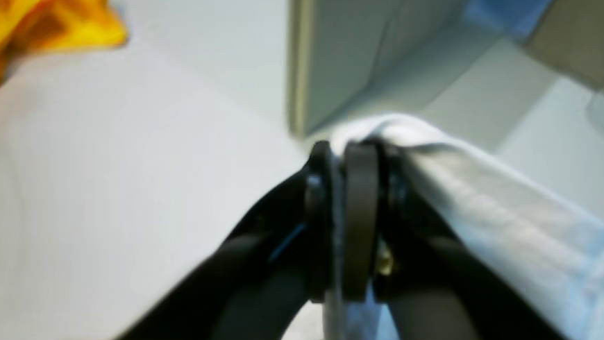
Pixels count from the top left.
1. distance from camera to point (x=436, y=73)?
roughly 40.5 centimeters
2. How far away does the table at (x=83, y=168) sit from the point where this was shot?
roughly 34.1 centimeters
3. how far is it the table at (x=83, y=168) to point (x=137, y=289)
roughly 12.3 centimeters
